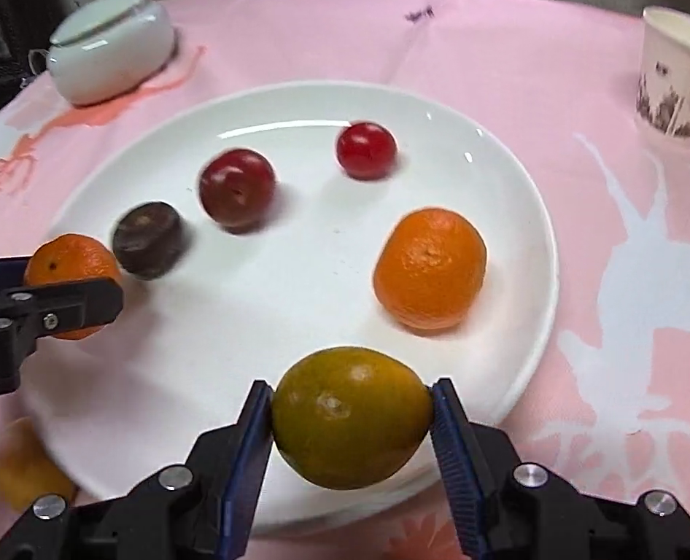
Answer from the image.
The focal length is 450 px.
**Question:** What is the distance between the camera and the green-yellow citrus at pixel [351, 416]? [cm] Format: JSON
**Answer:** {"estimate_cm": 10.2}

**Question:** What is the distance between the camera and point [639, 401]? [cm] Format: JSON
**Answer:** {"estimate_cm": 15.3}

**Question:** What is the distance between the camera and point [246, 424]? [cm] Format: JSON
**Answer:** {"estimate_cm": 9.9}

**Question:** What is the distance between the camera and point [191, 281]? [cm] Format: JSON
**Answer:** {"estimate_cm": 21.5}

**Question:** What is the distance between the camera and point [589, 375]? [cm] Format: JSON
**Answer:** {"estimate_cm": 16.5}

